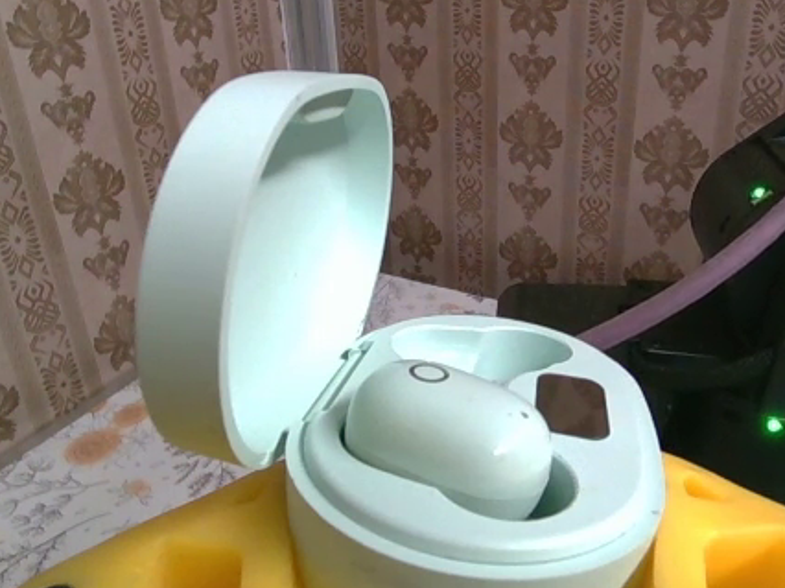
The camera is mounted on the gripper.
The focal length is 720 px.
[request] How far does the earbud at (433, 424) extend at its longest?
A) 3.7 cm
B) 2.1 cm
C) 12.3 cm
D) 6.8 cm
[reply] B
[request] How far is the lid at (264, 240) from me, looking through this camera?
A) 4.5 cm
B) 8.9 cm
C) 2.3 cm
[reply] B
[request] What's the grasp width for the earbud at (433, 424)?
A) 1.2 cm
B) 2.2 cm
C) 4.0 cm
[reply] A
